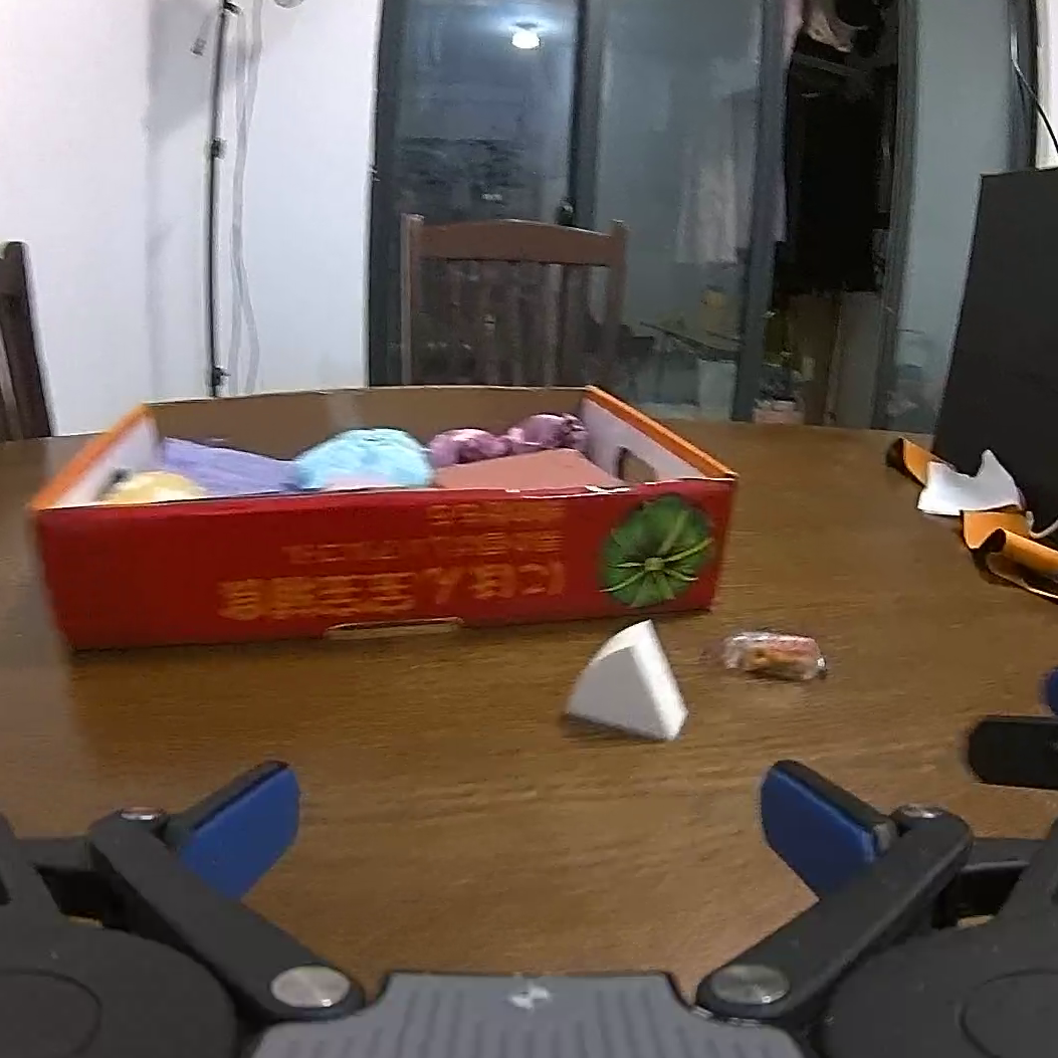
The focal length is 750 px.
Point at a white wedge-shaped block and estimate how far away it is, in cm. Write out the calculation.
Pixel: (630, 685)
Opposite edges: (620, 732), (649, 621)
Size in pixels = √((649 - 620)² + (732 - 621)²) = 115 px
True size ≈ 4.4 cm
Distance from the camera = focal length · true size / size in pixels = 750 · 4.4 / 115 = 28.7 cm
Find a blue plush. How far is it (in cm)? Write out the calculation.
Pixel: (364, 460)
Opposite edges: (293, 462), (428, 457)
Size in pixels = √((428 - 293)² + (462 - 457)²) = 135 px
True size ≈ 8.8 cm
Distance from the camera = focal length · true size / size in pixels = 750 · 8.8 / 135 = 48.9 cm
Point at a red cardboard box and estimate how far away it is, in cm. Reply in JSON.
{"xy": [377, 568], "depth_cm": 32.0}
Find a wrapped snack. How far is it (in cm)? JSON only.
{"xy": [769, 656], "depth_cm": 32.2}
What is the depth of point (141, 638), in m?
0.308
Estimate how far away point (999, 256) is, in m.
0.583
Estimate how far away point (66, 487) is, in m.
0.306
